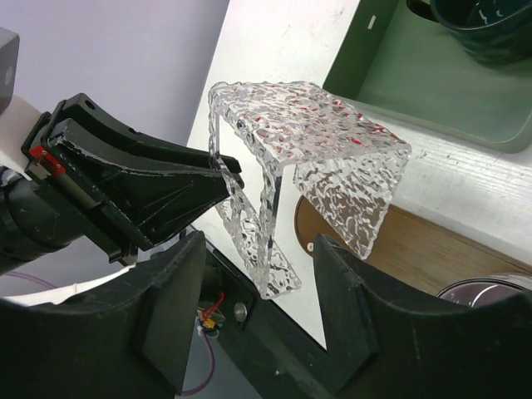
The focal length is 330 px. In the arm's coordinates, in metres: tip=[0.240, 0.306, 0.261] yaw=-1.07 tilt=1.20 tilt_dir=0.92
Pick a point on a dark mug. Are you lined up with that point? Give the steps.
Dark mug: pixel (492, 29)
Spot straight below the gripper: (364, 242)
Offset right in the picture ≈ 0.070 m
Offset up in the picture ≈ 0.160 m
Picture right, in the arm's axes = (cos(yaw), sin(yaw)) = (cos(-1.07), sin(-1.07)) = (0.480, -0.877)
Picture up, in the arm's axes = (-sin(yaw), cos(yaw)) = (0.877, 0.480)
Move = offset right × picture right + offset up × picture up = 0.070 × (0.480, -0.877) + 0.160 × (0.877, 0.480) = (0.174, 0.015) m
New position = tip + move = (0.240, 0.306) + (0.174, 0.015) = (0.414, 0.321) m
Distance to move = √(0.174² + 0.015²) = 0.175 m
Lined up (within 0.02 m)? 0.175 ≥ 0.02, so no
